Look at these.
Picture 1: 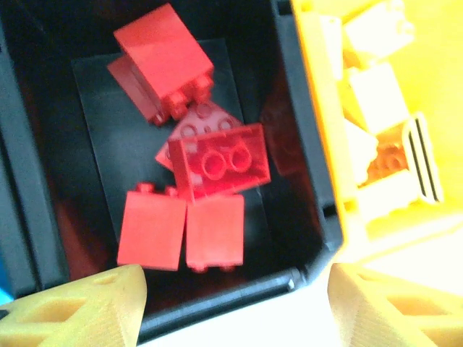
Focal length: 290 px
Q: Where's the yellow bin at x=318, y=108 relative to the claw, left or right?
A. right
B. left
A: A
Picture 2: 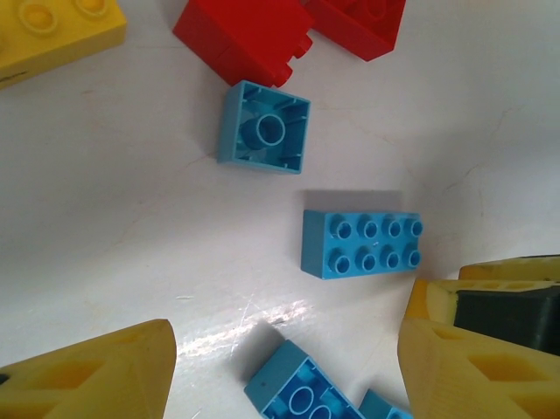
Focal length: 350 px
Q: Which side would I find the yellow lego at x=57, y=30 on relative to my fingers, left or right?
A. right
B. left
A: B
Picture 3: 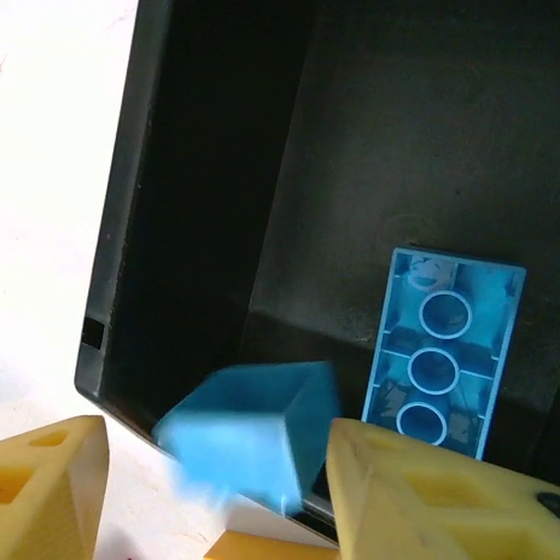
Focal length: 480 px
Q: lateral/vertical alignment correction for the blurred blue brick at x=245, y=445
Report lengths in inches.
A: right: 0.2 inches; down: 0.1 inches
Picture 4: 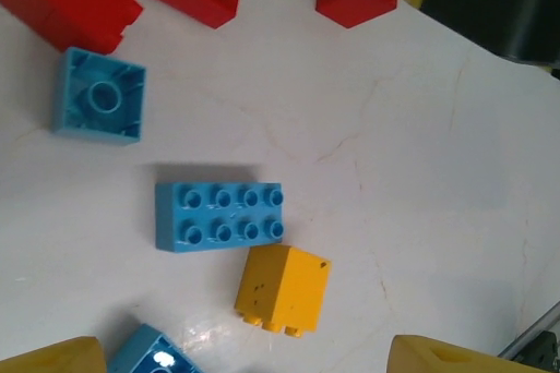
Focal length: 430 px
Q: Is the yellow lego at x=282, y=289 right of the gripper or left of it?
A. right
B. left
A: A
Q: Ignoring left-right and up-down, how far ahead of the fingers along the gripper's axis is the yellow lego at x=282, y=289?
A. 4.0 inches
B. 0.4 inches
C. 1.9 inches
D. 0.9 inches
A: A
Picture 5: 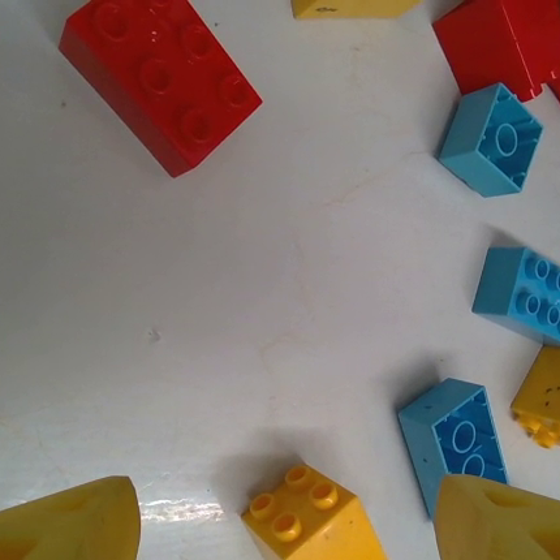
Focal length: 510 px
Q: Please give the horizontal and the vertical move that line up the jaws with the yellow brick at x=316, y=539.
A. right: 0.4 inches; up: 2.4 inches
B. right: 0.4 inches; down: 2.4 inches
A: B
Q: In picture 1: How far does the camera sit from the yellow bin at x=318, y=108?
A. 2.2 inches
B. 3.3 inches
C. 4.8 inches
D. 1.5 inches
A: C
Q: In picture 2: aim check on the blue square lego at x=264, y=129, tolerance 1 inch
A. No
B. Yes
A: A
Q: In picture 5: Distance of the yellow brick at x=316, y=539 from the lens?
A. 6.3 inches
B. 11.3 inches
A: A
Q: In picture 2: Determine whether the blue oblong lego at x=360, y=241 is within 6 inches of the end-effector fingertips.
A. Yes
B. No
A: A
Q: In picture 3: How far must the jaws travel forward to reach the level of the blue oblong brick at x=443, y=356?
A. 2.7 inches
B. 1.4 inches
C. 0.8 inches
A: B
